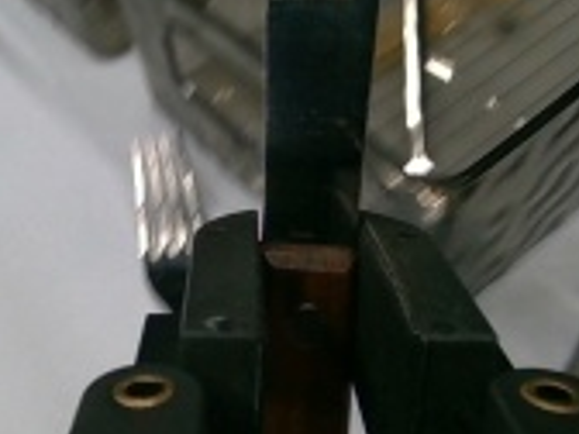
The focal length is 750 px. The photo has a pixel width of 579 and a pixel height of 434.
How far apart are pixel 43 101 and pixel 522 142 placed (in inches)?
8.09

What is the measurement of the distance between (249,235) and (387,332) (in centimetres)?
2.3

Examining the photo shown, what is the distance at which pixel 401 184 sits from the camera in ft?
0.593

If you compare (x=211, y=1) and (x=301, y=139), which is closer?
(x=301, y=139)

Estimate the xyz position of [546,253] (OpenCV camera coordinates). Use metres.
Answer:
(0.081, 0.012, 0.246)

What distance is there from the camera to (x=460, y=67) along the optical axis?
29.7 cm

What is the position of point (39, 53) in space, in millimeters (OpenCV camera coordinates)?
(-111, -73, 324)

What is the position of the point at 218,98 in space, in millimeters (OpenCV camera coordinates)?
(-24, -39, 247)

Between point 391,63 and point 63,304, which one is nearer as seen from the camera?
point 63,304

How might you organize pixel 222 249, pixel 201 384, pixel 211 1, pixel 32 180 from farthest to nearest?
pixel 211 1, pixel 32 180, pixel 222 249, pixel 201 384

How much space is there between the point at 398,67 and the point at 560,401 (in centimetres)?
24.0

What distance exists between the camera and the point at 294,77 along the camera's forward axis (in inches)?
3.51

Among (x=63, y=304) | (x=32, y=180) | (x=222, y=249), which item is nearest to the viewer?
(x=222, y=249)

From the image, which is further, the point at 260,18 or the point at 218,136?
the point at 260,18

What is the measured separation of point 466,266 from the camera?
0.213 m

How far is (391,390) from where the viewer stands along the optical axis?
0.263ft

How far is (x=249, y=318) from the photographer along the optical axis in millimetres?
75

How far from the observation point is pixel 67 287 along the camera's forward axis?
0.251 m

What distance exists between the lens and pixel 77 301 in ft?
0.812

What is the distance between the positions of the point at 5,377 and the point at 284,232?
0.566 ft

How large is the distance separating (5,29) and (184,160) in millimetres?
127

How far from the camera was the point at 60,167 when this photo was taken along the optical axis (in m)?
0.284

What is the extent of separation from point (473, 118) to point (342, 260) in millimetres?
201
